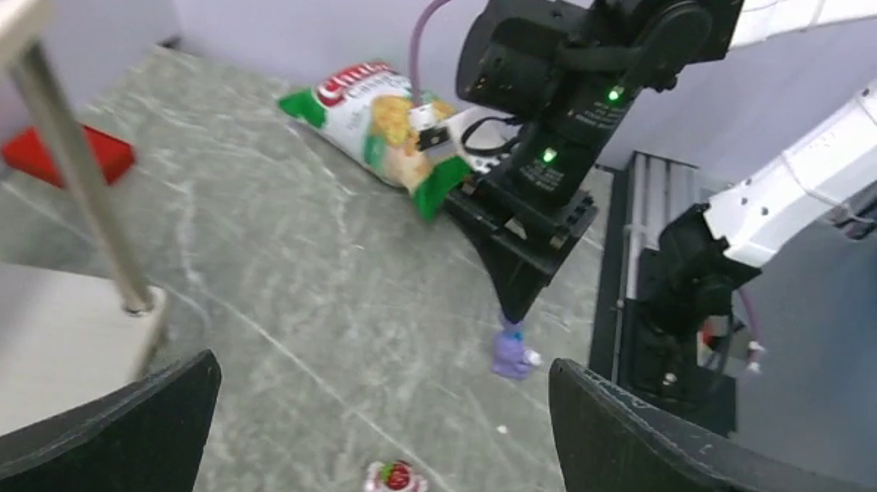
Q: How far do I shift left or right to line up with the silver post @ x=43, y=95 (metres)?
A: Roughly 0.210 metres to the left.
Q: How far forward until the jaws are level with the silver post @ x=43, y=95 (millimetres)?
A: Close to 224 millimetres.
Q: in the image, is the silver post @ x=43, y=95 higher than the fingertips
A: Yes.
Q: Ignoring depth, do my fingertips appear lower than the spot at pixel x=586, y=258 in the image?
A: Yes.
